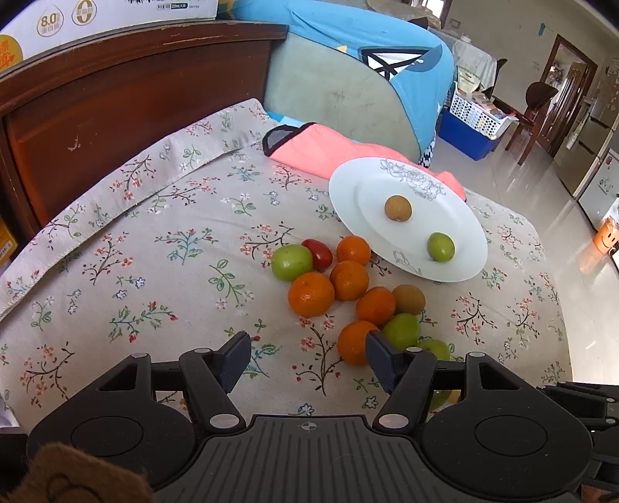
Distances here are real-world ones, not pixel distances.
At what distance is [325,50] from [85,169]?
41.4 cm

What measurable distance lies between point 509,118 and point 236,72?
163.3 cm

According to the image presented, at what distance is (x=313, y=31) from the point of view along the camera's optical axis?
374mm

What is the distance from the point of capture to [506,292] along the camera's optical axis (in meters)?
0.29

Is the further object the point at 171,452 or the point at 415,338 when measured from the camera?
the point at 415,338

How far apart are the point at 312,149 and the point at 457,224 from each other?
0.694ft

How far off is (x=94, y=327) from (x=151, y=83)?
0.26 m

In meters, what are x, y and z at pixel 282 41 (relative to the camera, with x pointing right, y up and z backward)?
(-0.050, 0.412, -0.407)

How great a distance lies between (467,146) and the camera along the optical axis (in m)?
1.53

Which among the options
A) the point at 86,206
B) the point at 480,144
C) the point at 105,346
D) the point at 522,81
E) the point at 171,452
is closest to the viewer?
the point at 171,452

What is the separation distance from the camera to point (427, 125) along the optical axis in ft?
1.38

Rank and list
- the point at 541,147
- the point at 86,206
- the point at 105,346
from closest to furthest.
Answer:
the point at 105,346 < the point at 86,206 < the point at 541,147

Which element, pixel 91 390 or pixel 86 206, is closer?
pixel 91 390

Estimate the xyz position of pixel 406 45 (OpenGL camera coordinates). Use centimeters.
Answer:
(15.2, 35.2, -34.0)

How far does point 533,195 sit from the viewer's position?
1.53 m

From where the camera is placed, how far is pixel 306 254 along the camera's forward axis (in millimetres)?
225

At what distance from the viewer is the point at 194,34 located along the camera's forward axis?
0.23m

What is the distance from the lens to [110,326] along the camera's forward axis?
6.87 inches

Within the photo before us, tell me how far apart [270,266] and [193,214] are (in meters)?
0.10

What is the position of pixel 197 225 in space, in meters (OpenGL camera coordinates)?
(-0.106, 0.039, -0.256)

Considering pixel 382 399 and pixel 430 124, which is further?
pixel 430 124

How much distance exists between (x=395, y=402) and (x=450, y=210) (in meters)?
0.34

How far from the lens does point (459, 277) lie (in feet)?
0.86
